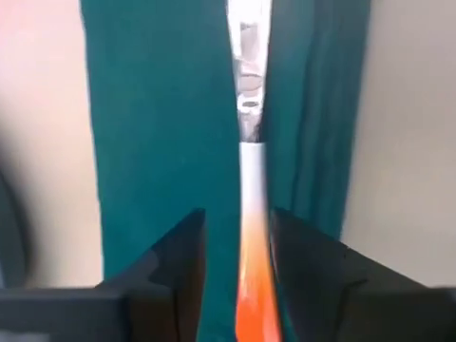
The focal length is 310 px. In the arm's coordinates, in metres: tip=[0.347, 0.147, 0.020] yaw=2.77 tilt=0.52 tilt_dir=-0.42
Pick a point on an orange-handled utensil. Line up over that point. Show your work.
Orange-handled utensil: at (252, 238)
Where the gripper would land: (263, 203)
Error right in the image ≈ -0.004 m
Error up in the image ≈ -0.015 m
Image right, in the arm's axes = (cos(yaw), sin(yaw)) = (cos(2.77), sin(2.77)) = (-0.932, 0.363)
Image up, in the arm's axes = (-sin(yaw), cos(yaw)) = (-0.363, -0.932)
Move = error right · image right + error up · image up = -0.004 · (-0.932, 0.363) + (-0.015) · (-0.363, -0.932) = (0.009, 0.013) m
Target = tip + move = (0.347, 0.147) + (0.009, 0.013) = (0.356, 0.160) m
Length of the move = √(0.009² + 0.013²) = 0.016 m
Lined up to begin with (within 0.02 m)? 0.016 < 0.02, so yes
